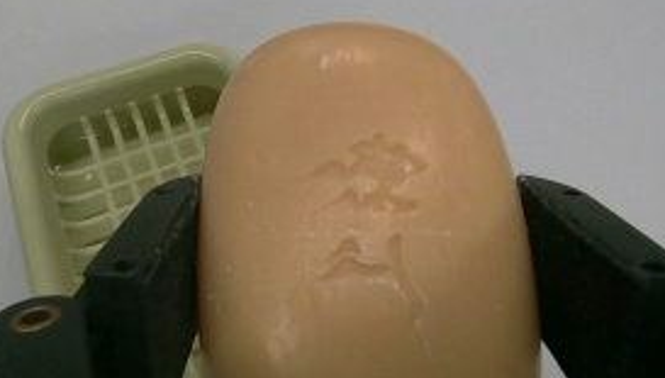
### Of the pale green soap dish located at (118,147) and the point at (661,52), is the latter farther from the camera?
Yes

### Please give distance of the point at (161,3) from the point at (317,218). Use centimetres. Number only.
18.8

### Which of the point at (6,213) or the point at (654,281) is the shorter distance from the camera?
point at (654,281)

### How much distance separates the camera from the point at (317,218)? Use centimetres. Number only.
7.7

### I want the one farther from the camera, the point at (420,262) or the point at (615,164).
point at (615,164)

### i need the depth for the point at (161,3)
Use centimetres. Number only.
22.7

